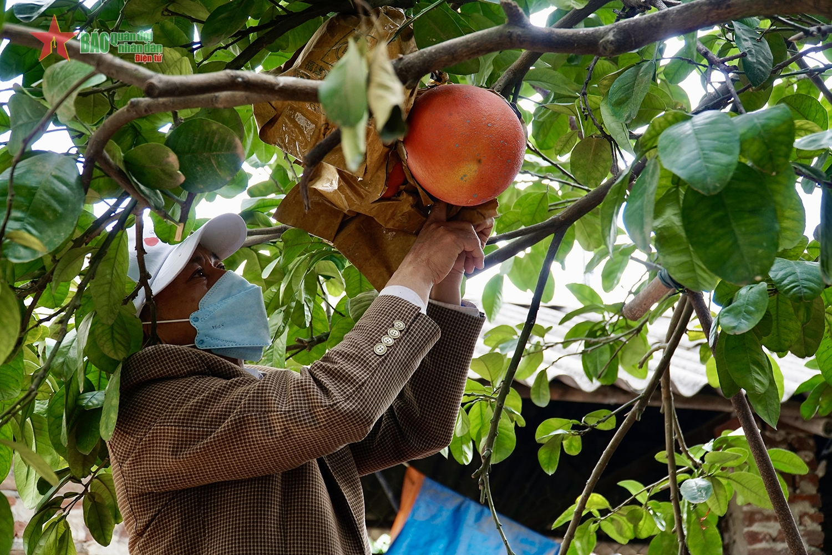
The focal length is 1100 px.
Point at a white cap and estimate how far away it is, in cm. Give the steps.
Position in the image: (182, 252)
Edge pixels: (127, 276), (244, 223)
Apparent span = sqrt((244 - 127)^2 + (276 - 223)^2) = 128 px
True span: about 22.4 cm
Distance from the camera = focal length * true span / apparent span = 1100 * 22.4 / 128 = 192.5 cm
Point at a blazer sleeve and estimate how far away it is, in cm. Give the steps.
Position in the image: (269, 408)
Edge pixels: (120, 465), (437, 338)
Apparent span = sqrt((437 - 120)^2 + (465 - 338)^2) = 341 px
True span: about 50.3 cm
Distance from the camera = focal length * true span / apparent span = 1100 * 50.3 / 341 = 162.3 cm
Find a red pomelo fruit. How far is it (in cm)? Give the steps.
Position in the image: (463, 144)
Edge pixels: (422, 94), (502, 191)
Apparent span = sqrt((502 - 422)^2 + (191 - 94)^2) = 126 px
True span: about 16.1 cm
Distance from the camera = focal length * true span / apparent span = 1100 * 16.1 / 126 = 140.6 cm
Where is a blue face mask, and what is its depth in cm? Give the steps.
Position in the image: (231, 319)
Edge pixels: (217, 279), (249, 359)
Apparent span = sqrt((249 - 217)^2 + (359 - 279)^2) = 86 px
True span: about 14.5 cm
Distance from the camera = focal length * true span / apparent span = 1100 * 14.5 / 86 = 185.5 cm
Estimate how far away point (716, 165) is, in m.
1.107
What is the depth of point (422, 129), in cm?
141.6
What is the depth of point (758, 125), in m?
1.144
